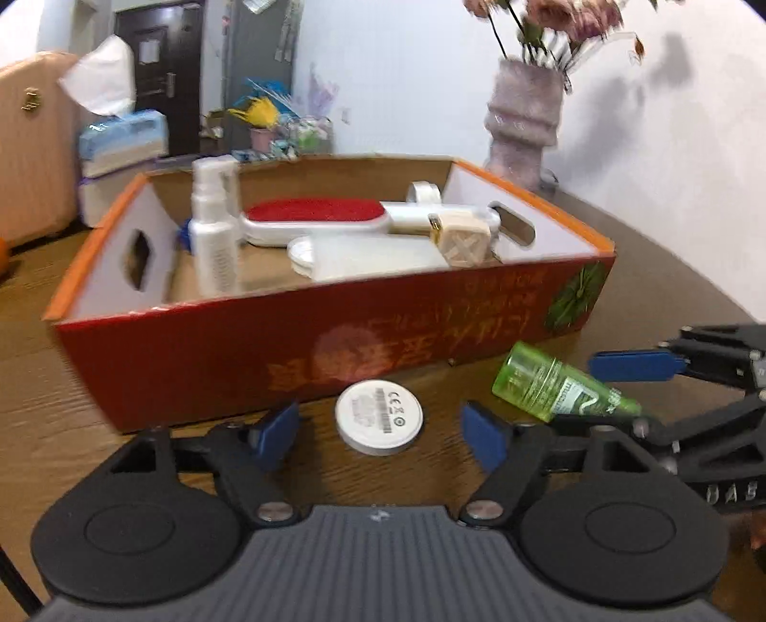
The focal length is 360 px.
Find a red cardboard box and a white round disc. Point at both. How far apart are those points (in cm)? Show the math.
Red cardboard box: pixel (306, 345), depth ~ 14.6 cm
White round disc: pixel (379, 416), depth ~ 15.9 cm
Gap in the image plane ~ 4.5 cm
Depth gap = 15.9 - 14.6 = 1.3 cm
Total distance = sqrt(gap in the image plane**2 + depth gap**2) = sqrt(4.5**2 + 1.3**2) = 4.7 cm
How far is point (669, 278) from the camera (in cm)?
38.0
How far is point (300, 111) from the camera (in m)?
2.210
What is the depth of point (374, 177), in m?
0.339
